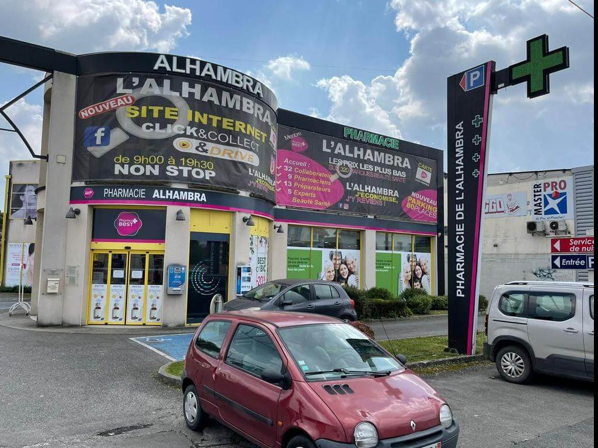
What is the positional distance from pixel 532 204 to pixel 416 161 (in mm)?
6510

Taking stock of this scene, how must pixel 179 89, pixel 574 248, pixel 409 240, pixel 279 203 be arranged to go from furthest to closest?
1. pixel 409 240
2. pixel 279 203
3. pixel 179 89
4. pixel 574 248

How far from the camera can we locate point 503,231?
25.8 m

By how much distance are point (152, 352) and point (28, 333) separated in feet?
15.1

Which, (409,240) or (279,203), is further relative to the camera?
(409,240)

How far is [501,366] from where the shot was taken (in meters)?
8.91

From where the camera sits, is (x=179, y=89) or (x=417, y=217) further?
(x=417, y=217)

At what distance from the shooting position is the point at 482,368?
32.5 feet

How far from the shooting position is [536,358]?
8403mm

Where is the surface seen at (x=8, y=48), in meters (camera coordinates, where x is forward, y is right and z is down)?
(13.98, -8.83, -5.33)

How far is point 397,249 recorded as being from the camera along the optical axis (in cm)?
2393

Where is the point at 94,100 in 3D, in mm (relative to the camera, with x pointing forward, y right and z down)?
(14837, -6569, -3976)

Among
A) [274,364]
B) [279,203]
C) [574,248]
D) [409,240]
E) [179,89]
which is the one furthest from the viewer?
[409,240]

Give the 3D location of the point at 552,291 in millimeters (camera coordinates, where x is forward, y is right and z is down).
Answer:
(8539, 4650, 1239)

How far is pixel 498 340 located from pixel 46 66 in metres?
15.0

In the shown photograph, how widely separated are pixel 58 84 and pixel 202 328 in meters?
12.2

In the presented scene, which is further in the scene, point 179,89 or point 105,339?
point 179,89

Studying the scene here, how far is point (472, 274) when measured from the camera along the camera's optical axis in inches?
420

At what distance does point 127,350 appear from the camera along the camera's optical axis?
36.1ft

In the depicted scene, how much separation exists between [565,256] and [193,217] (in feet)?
35.1

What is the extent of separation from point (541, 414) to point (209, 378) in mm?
4956

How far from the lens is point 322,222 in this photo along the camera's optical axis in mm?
20775

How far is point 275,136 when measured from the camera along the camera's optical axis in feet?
60.4
